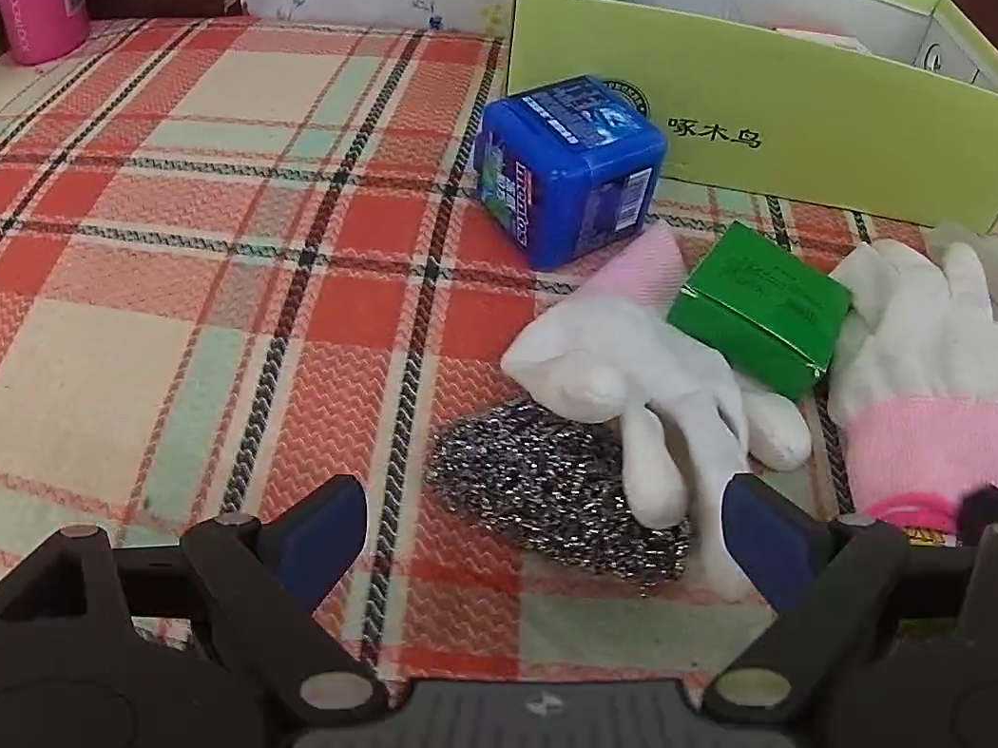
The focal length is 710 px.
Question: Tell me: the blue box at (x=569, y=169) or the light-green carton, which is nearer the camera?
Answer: the blue box

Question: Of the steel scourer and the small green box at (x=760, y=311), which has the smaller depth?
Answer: the steel scourer

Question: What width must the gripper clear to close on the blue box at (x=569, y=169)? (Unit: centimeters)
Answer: 8.1 centimetres

